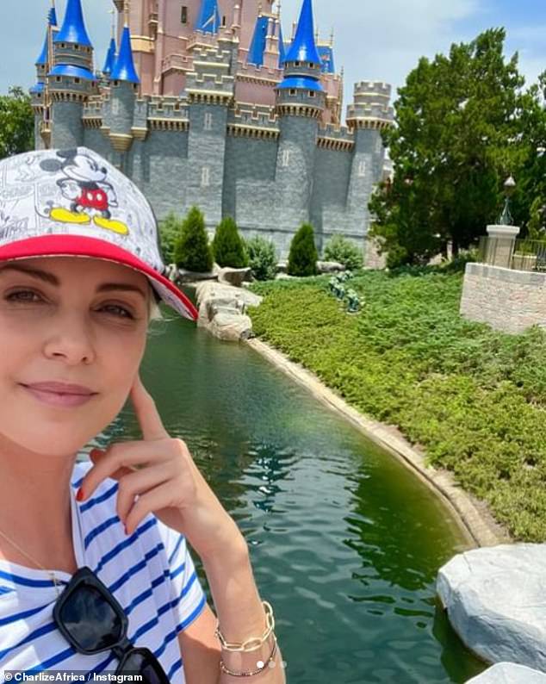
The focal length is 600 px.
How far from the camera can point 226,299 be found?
65.9ft

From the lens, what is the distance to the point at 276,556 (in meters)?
6.77

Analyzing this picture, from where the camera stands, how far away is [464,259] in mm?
22172

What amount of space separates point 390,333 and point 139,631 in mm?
14819

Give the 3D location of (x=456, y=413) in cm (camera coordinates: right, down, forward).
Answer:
(329, 129, 1080)

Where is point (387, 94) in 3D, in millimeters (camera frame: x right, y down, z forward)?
(6365, -13707, 33250)

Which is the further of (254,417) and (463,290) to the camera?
(463,290)

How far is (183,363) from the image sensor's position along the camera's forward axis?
15.0 meters

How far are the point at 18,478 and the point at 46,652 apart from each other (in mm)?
345

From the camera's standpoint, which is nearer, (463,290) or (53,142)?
(463,290)

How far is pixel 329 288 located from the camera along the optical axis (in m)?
22.9

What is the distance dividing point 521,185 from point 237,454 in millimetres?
17416

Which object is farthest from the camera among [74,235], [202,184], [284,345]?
[202,184]

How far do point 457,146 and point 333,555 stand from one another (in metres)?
18.4

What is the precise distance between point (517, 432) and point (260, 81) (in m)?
32.3

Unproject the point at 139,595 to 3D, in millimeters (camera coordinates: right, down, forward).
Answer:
(-312, 590, 1397)

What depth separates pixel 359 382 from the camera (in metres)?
13.2

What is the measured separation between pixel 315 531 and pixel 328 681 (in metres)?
2.51

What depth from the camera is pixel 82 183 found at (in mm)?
1113

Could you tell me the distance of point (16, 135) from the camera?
51250mm

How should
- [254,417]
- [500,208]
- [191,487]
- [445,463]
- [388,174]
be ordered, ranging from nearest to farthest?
1. [191,487]
2. [445,463]
3. [254,417]
4. [500,208]
5. [388,174]

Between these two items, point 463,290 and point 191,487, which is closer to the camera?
point 191,487

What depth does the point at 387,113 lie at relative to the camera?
33.3m
